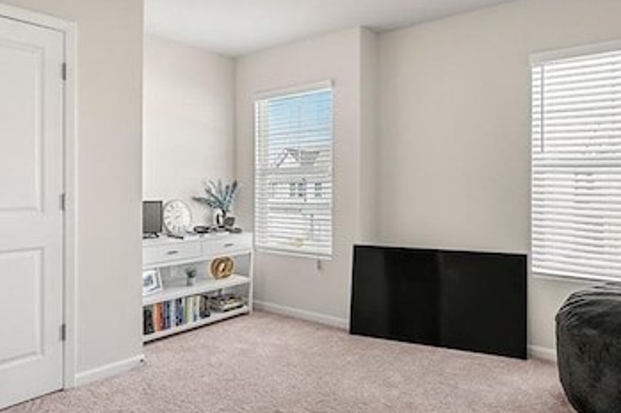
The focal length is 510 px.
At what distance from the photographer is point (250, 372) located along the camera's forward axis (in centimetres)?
334

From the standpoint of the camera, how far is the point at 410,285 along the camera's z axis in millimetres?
4138

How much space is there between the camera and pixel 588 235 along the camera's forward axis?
3532 millimetres

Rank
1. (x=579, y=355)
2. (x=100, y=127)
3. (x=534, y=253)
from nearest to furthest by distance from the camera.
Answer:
(x=579, y=355) < (x=100, y=127) < (x=534, y=253)

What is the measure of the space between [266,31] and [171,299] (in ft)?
7.80

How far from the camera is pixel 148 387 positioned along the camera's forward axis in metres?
3.08

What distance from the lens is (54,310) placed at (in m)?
2.96

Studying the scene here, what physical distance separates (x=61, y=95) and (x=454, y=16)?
2948mm

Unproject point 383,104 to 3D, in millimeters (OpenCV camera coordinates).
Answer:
(626, -897, 4515)

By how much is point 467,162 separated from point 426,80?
0.77 meters

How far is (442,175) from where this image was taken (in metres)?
4.19

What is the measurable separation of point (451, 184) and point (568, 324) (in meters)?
1.60

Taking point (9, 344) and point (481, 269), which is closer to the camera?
point (9, 344)

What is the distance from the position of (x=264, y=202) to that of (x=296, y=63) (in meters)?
1.35

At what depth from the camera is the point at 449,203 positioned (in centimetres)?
416

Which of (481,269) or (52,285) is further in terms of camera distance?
(481,269)

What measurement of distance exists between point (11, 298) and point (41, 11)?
5.35 feet

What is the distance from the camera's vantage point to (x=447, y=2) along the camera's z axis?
3788 millimetres

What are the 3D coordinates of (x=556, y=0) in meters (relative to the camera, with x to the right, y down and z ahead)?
(1.68, -1.42, 3.61)

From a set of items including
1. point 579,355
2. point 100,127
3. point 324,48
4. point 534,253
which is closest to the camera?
point 579,355

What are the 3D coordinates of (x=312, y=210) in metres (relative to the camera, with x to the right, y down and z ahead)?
(0.01, 0.04, 4.68)

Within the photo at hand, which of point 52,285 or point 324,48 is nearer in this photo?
point 52,285

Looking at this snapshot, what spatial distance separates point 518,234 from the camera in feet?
12.6
